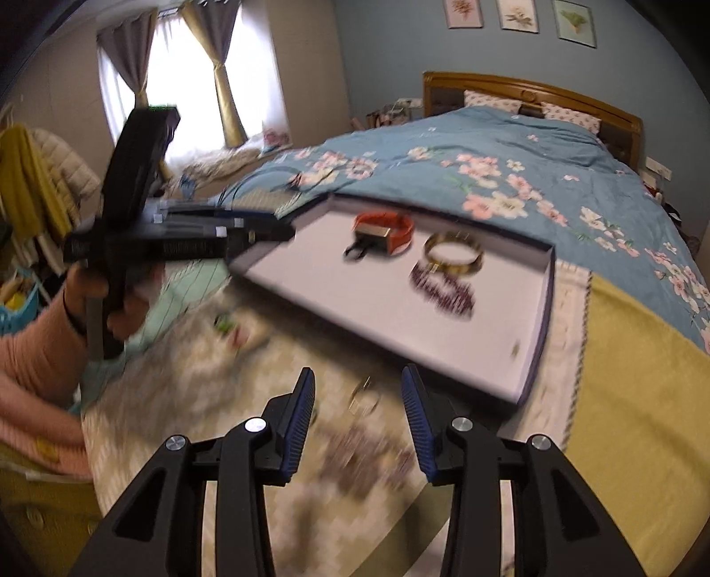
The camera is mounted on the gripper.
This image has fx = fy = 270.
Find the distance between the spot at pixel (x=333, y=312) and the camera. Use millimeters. 229 millimeters
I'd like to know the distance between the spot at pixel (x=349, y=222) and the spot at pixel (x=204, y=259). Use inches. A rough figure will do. 9 inches
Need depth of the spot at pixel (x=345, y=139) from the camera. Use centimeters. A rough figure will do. 115 centimeters
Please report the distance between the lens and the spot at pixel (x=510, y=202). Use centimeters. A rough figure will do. 47 centimeters
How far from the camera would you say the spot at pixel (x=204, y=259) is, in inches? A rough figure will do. 6 inches
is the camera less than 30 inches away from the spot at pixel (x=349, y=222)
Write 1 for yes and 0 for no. 1
